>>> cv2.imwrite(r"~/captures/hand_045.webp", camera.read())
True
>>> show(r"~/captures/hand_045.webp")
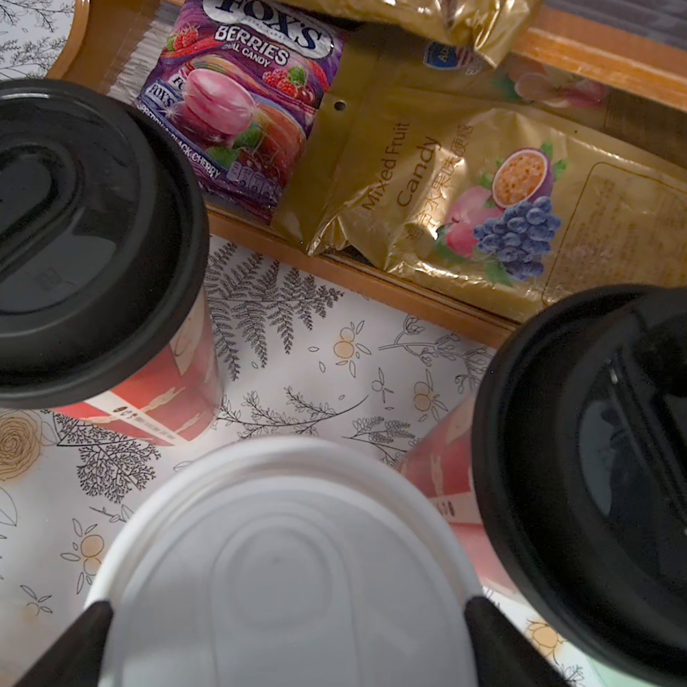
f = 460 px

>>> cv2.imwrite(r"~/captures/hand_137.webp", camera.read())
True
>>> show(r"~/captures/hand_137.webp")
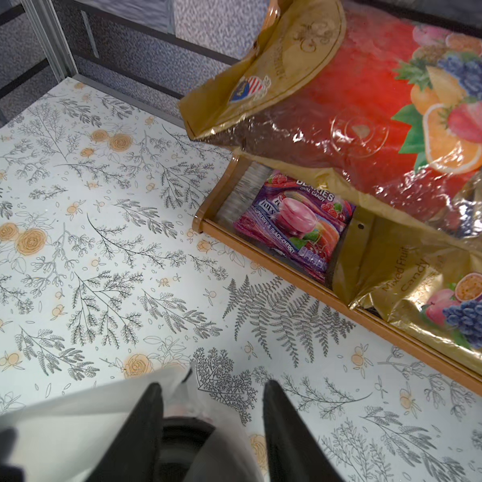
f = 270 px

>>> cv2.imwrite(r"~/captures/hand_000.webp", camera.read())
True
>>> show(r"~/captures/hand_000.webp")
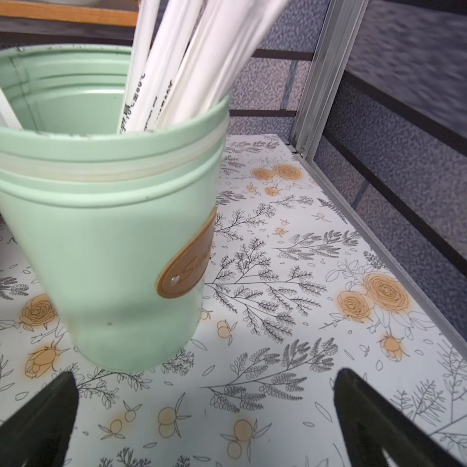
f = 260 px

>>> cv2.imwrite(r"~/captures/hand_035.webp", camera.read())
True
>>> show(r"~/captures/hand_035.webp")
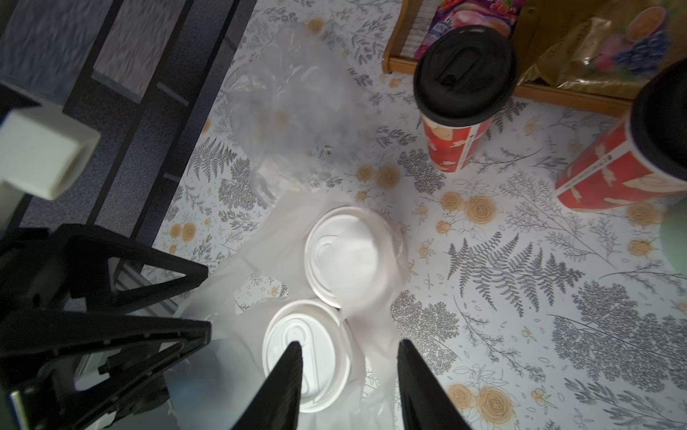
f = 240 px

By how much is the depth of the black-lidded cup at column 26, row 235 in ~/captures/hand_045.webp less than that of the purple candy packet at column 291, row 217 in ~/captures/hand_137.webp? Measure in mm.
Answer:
240mm
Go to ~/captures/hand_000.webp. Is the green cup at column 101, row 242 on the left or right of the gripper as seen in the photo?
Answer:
left
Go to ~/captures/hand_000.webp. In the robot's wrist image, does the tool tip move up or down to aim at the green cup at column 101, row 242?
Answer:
up
